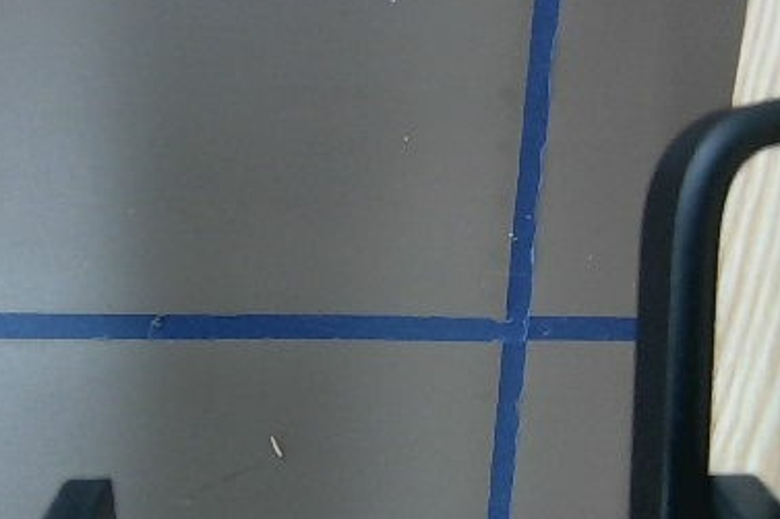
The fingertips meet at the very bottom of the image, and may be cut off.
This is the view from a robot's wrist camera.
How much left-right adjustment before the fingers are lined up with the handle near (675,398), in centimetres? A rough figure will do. 4 right
